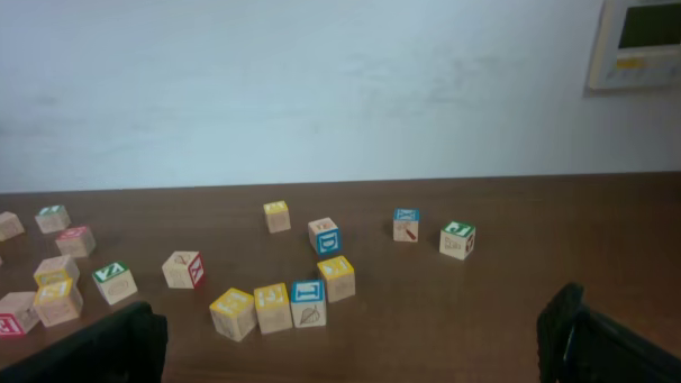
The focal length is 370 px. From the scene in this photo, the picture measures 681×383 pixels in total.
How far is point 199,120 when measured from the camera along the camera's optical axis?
0.612m

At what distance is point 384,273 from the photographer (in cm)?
40.8

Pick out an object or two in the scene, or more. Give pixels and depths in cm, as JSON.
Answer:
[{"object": "white wall", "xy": [315, 81], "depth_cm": 57.3}]

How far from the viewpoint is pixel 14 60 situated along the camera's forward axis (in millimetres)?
586

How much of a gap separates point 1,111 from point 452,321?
0.801 metres

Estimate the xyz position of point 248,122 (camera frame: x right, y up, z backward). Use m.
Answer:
(-0.153, 0.115, -0.608)

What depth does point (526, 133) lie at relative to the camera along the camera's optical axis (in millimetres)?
588

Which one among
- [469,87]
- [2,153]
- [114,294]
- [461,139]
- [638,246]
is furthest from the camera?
[2,153]

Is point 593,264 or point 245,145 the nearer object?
point 593,264

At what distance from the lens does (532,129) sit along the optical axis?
1.920ft

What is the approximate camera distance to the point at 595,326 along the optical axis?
76 millimetres

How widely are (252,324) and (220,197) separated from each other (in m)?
0.326

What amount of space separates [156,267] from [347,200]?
0.284m

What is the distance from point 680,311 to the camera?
33.4 cm

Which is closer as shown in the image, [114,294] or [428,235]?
[114,294]

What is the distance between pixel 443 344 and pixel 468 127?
38.0cm

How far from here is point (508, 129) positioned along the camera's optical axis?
587 mm

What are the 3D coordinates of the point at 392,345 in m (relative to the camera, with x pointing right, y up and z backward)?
(0.046, -0.135, -0.319)
